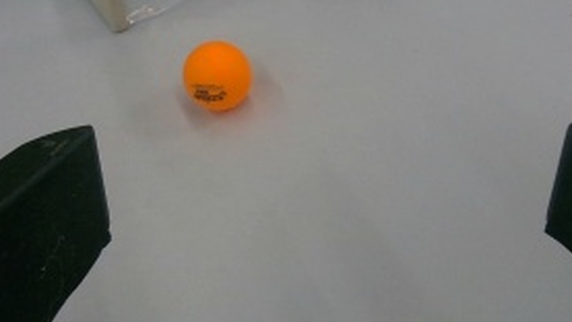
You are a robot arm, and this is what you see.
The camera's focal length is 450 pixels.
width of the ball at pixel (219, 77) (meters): 0.038
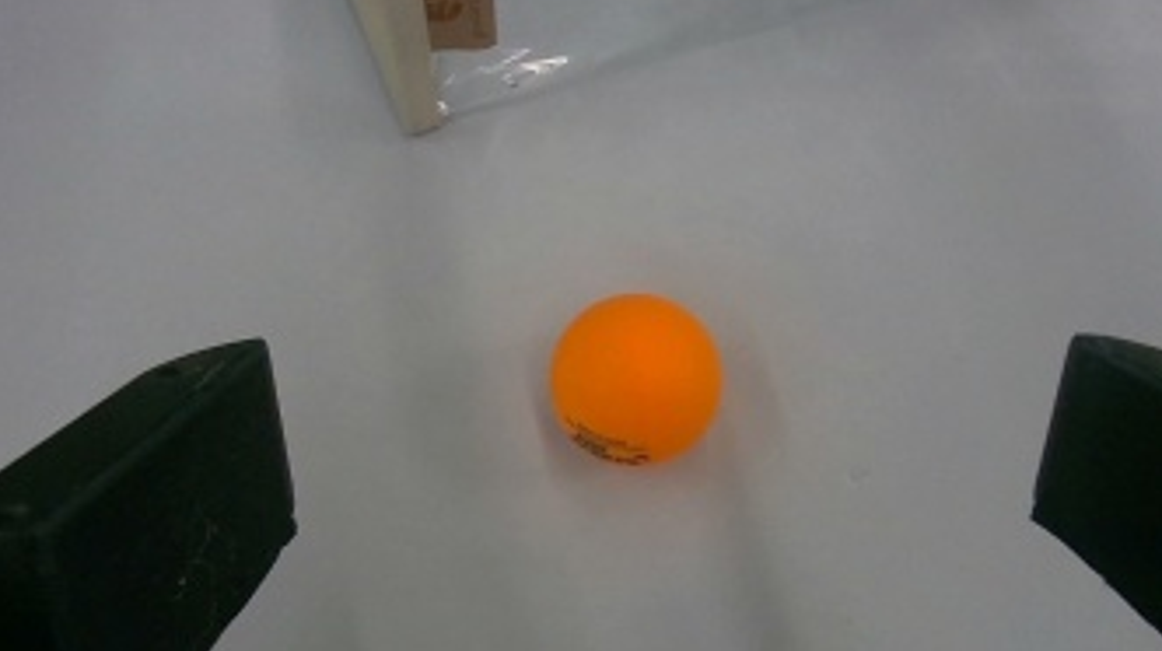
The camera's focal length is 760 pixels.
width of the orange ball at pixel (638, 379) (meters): 0.037
